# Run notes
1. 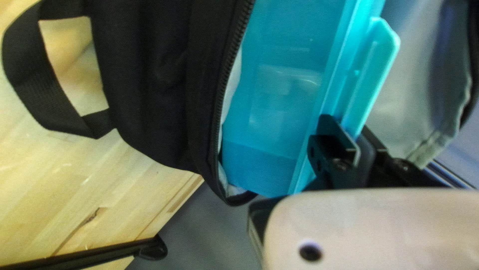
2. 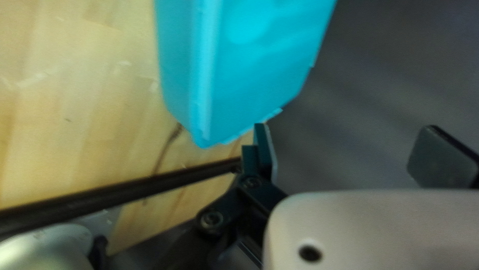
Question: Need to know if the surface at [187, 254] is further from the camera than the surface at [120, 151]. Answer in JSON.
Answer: {"value": false}

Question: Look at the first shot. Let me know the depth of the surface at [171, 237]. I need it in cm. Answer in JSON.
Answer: {"value_cm": 72.1}

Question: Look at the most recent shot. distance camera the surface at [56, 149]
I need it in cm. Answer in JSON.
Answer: {"value_cm": 23.8}

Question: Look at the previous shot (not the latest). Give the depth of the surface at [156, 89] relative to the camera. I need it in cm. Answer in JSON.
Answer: {"value_cm": 19.9}

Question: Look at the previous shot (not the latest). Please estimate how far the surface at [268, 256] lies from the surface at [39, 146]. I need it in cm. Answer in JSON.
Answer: {"value_cm": 25.4}

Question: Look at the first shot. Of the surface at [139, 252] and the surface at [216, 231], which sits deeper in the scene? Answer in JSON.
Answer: {"value": "surface at [216, 231]"}

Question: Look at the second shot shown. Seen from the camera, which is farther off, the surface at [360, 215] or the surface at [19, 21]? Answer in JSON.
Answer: {"value": "surface at [19, 21]"}

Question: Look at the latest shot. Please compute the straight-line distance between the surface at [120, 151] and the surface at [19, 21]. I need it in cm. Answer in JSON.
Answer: {"value_cm": 15.9}

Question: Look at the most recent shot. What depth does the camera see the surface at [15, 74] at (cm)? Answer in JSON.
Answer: {"value_cm": 18.1}

